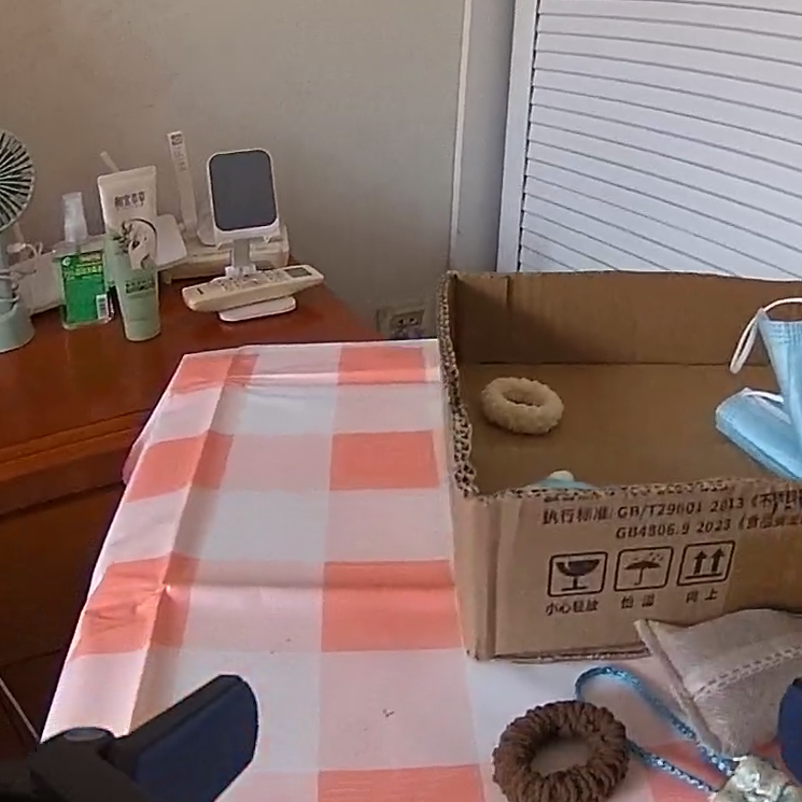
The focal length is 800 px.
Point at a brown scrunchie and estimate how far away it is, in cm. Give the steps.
Location: (578, 788)
Opposite edges: (493, 759), (628, 759)
Apparent size = 628 - 493 = 135 px
Real size: about 4.4 cm
Depth = focal length * real size / apparent size = 800 * 4.4 / 135 = 26.1 cm
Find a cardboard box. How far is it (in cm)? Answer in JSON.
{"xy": [691, 531], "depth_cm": 27.8}
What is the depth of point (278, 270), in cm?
74.1
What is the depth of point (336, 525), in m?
0.369
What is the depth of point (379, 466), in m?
0.415
